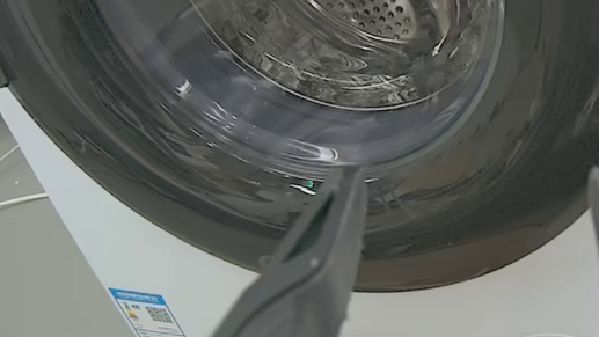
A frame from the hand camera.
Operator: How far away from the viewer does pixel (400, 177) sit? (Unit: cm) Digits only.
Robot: 46.8
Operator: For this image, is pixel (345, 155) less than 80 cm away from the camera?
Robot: Yep
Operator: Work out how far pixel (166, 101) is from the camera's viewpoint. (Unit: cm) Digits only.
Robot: 53.2
